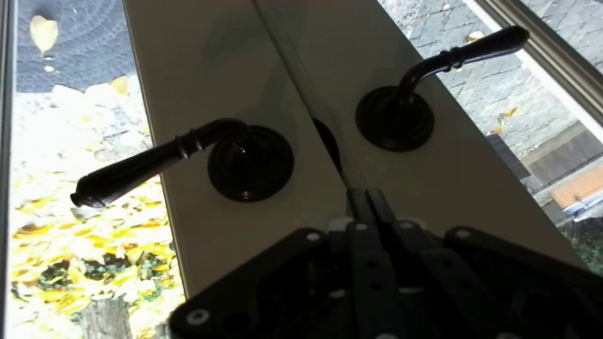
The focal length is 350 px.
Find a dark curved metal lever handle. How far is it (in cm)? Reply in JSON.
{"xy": [503, 43], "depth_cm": 26.5}
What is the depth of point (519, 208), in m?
0.26
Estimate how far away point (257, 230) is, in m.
0.26
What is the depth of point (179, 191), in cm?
27.5
